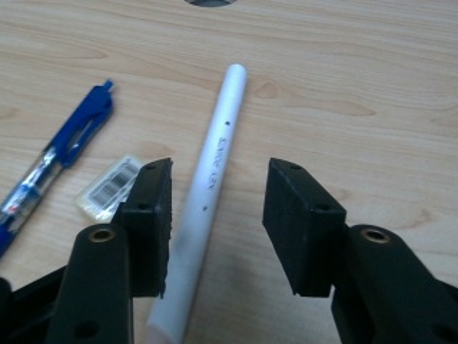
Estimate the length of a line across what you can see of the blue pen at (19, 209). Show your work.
True size ~ 1.3 cm
Edge pixels: (4, 197), (29, 217)
Size in pixels = sqrt((29 - 4)**2 + (217 - 197)**2) = 32 px
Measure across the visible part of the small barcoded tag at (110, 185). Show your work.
True size ~ 3.1 cm
Edge pixels: (88, 216), (133, 156)
Size in pixels = sqrt((133 - 88)**2 + (216 - 156)**2) = 75 px
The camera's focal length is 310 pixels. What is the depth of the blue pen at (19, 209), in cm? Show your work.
Depth = focal length * true size / size in pixels = 310 * 1.3 / 32 = 12.6 cm
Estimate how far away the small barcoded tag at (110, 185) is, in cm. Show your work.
Depth = focal length * true size / size in pixels = 310 * 3.1 / 75 = 12.8 cm
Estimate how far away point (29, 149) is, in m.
0.157
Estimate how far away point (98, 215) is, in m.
0.121
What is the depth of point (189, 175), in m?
0.146
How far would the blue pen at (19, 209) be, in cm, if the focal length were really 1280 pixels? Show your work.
Depth = focal length * true size / size in pixels = 1280 * 1.3 / 32 = 52.0 cm
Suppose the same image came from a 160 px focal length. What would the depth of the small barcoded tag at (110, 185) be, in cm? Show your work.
Depth = focal length * true size / size in pixels = 160 * 3.1 / 75 = 6.6 cm
